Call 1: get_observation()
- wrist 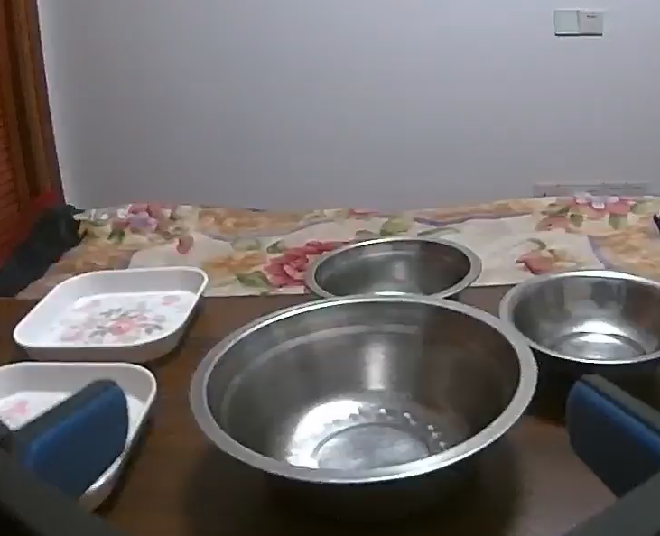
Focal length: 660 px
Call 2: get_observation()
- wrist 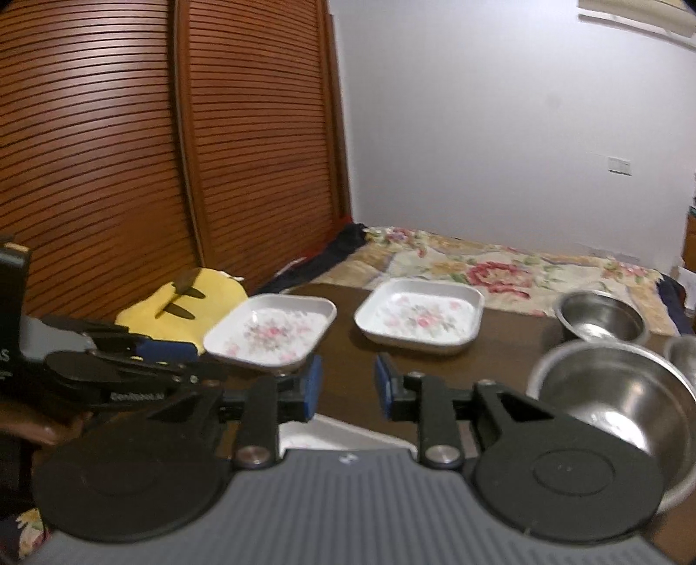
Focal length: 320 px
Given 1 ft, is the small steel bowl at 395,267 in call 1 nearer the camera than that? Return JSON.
{"value": false}

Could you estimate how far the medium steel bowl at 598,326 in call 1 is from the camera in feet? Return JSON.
{"value_ft": 1.5}

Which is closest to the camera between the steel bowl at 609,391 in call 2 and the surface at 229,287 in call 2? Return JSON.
{"value": "steel bowl at 609,391 in call 2"}

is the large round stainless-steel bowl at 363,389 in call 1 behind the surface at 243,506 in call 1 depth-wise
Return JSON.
{"value": true}

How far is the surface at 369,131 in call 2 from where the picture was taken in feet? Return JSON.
{"value_ft": 7.2}

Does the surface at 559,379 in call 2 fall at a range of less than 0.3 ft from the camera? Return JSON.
{"value": false}

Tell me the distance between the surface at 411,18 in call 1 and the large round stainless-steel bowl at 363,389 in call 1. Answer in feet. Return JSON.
{"value_ft": 6.5}

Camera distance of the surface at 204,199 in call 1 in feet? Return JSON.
{"value_ft": 8.2}

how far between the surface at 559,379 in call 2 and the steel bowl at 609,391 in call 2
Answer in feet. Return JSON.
{"value_ft": 0.2}

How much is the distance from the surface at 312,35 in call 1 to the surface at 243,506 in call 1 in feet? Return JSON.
{"value_ft": 6.9}

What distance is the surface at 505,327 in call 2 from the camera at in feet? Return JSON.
{"value_ft": 1.2}

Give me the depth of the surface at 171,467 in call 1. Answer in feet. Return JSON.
{"value_ft": 1.2}

